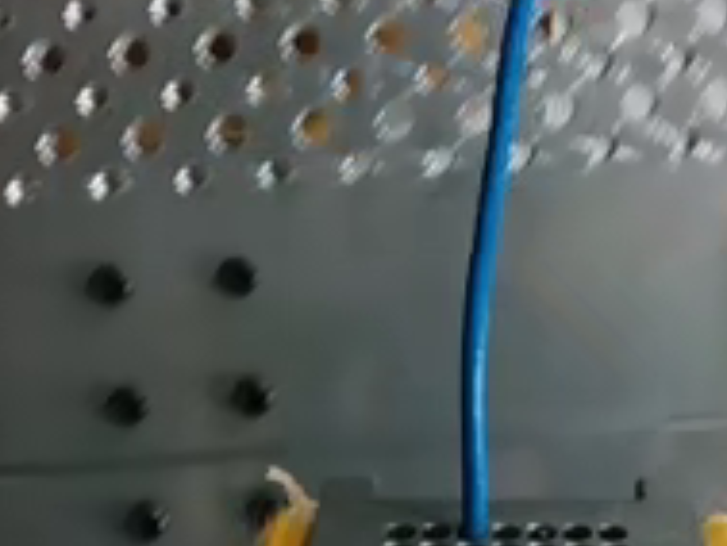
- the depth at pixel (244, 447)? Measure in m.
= 0.293
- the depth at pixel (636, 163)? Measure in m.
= 0.283
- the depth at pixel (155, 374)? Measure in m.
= 0.293
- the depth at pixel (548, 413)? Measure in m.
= 0.288
